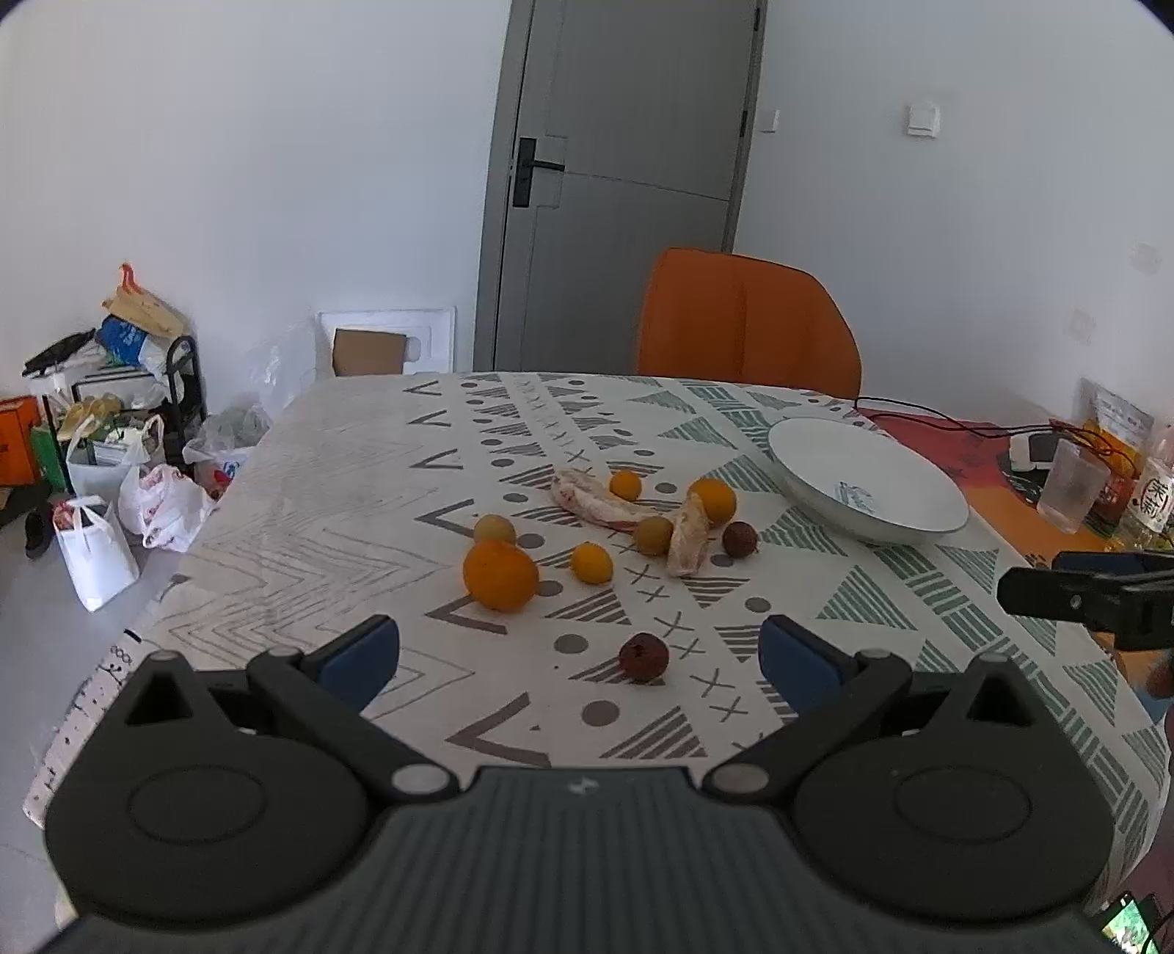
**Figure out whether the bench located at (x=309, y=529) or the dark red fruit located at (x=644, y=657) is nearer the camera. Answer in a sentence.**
When the dark red fruit located at (x=644, y=657) and the bench are compared by distance to the camera, the closer is the dark red fruit.

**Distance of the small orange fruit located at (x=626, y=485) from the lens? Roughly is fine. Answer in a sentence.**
The camera is separated from the small orange fruit located at (x=626, y=485) by 0.41 m.

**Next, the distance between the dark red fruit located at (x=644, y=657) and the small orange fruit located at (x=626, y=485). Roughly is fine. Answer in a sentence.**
The distance of the dark red fruit located at (x=644, y=657) from the small orange fruit located at (x=626, y=485) is about 0.17 m.

